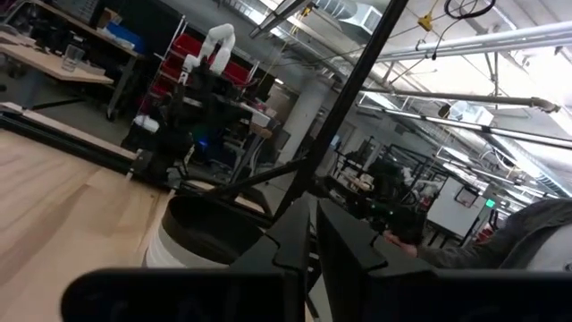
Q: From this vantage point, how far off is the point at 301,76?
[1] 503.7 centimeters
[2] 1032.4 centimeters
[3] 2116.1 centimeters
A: [1] 503.7 centimeters
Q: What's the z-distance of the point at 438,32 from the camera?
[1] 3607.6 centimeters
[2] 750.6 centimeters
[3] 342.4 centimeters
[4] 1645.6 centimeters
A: [3] 342.4 centimeters
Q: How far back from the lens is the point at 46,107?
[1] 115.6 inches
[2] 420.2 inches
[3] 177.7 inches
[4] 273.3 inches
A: [1] 115.6 inches
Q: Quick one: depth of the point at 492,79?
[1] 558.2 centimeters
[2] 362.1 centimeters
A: [2] 362.1 centimeters
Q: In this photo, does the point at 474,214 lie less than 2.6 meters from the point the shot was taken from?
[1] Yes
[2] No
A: [2] No
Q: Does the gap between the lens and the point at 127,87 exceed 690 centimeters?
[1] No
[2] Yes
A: [1] No
